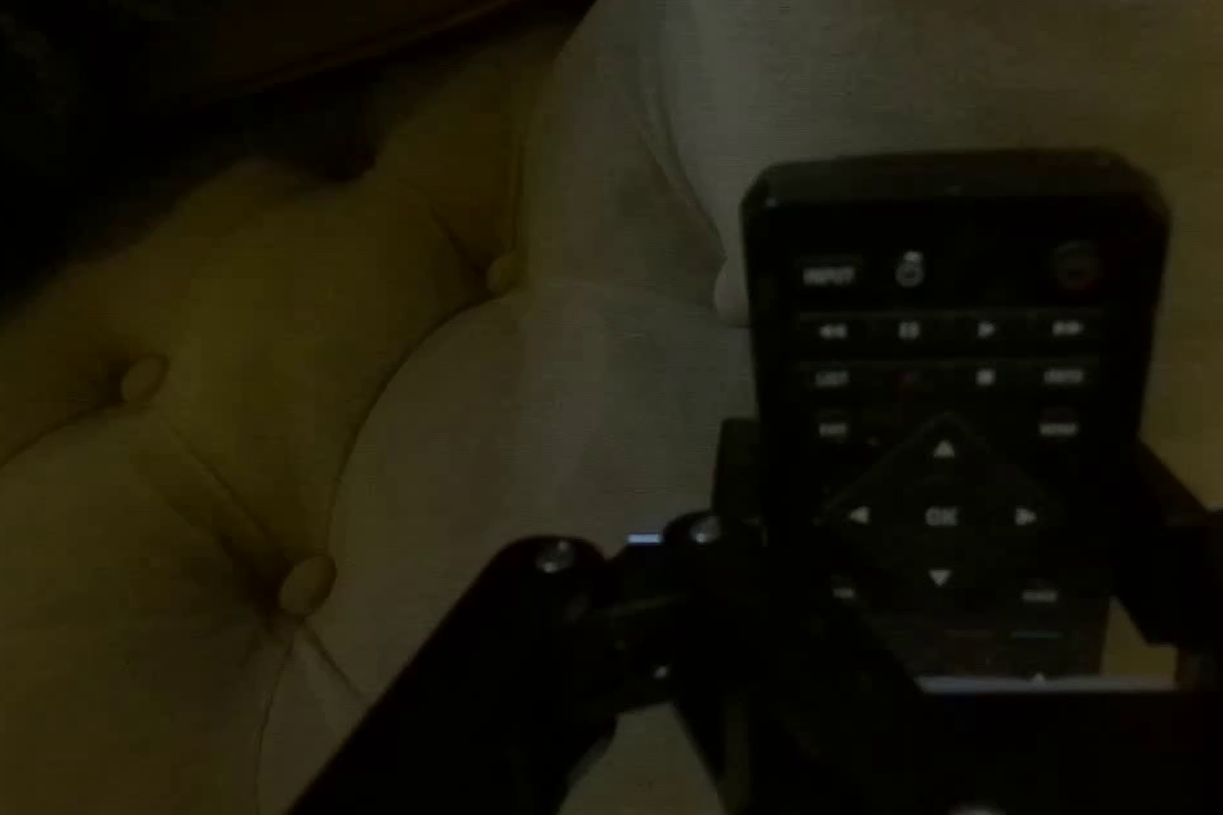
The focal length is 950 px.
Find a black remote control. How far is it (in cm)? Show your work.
Position in the image: (957, 268)
Edge pixels: (760, 421), (1140, 410)
Size in pixels = sqrt((1140 - 760)^2 + (421 - 410)^2) = 380 px
Physical size: about 5.4 cm
Depth = focal length * physical size / size in pixels = 950 * 5.4 / 380 = 13.5 cm
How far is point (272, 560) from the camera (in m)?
0.303
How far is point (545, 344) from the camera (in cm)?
28.5
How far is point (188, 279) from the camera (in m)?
0.376
